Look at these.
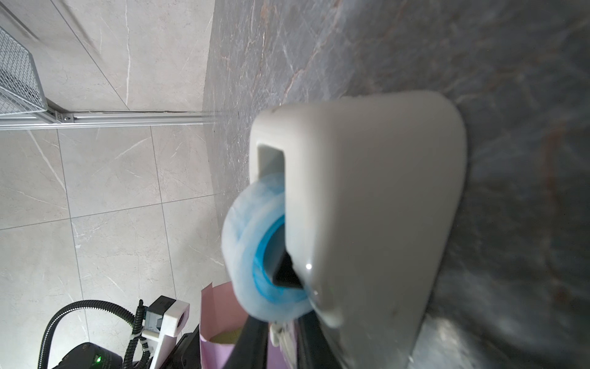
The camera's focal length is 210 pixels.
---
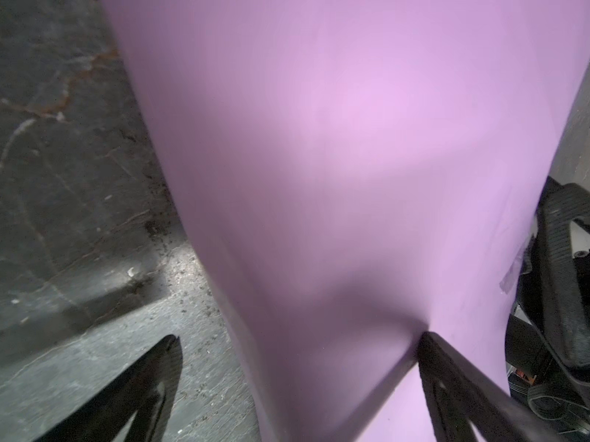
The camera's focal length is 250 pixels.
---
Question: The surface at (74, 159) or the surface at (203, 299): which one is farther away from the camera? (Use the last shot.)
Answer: surface at (203, 299)

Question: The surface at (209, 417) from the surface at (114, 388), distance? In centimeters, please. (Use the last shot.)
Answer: 9.5

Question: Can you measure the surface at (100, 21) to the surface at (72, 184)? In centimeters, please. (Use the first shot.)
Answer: 52.9

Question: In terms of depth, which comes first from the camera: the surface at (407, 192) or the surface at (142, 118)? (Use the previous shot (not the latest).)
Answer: surface at (407, 192)

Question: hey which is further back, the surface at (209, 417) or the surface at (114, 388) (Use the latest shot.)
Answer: surface at (209, 417)

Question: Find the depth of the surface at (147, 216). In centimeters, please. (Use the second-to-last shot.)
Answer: 72.1

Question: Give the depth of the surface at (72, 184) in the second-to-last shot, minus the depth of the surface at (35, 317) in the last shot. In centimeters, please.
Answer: 55.7

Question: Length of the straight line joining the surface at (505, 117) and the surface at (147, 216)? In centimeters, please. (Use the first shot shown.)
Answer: 86.2

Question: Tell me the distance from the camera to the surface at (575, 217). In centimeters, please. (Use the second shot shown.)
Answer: 10.0

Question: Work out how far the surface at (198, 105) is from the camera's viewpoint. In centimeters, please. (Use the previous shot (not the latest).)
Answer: 72.8

